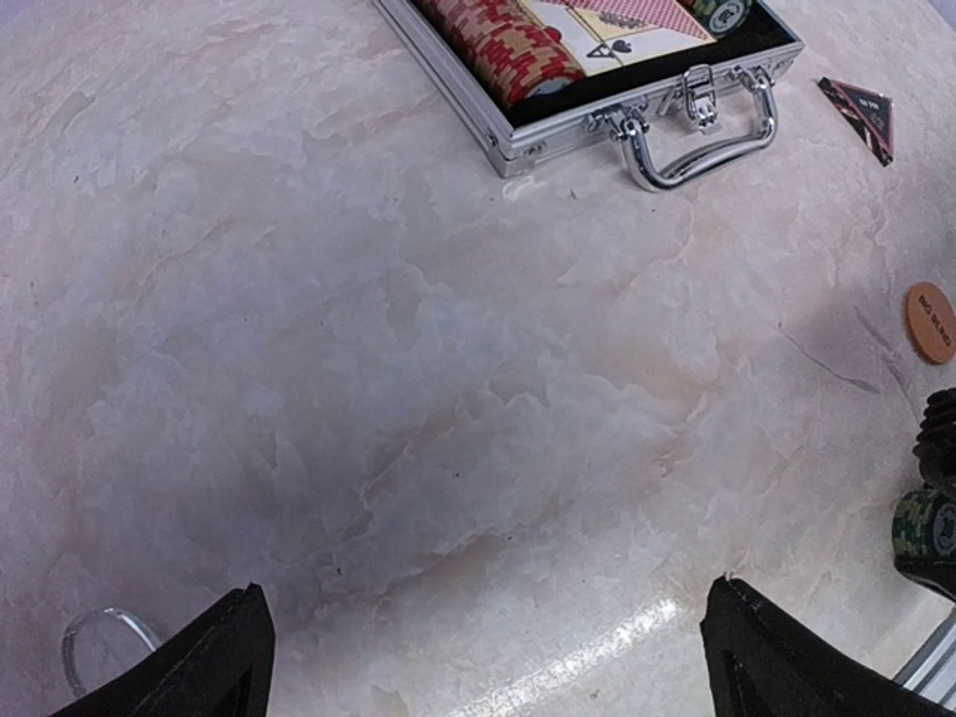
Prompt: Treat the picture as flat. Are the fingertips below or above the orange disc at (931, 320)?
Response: The fingertips appear below the orange disc at (931, 320) in the picture.

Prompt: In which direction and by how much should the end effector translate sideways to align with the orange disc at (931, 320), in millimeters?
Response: Approximately 257 mm right.

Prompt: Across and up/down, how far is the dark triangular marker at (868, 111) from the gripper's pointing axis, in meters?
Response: Shift 0.25 m right and 0.12 m up.

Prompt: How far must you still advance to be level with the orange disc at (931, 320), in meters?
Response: 0.15 m ahead.

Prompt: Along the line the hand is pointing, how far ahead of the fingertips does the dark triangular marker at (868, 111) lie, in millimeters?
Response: I'd say 230 mm.

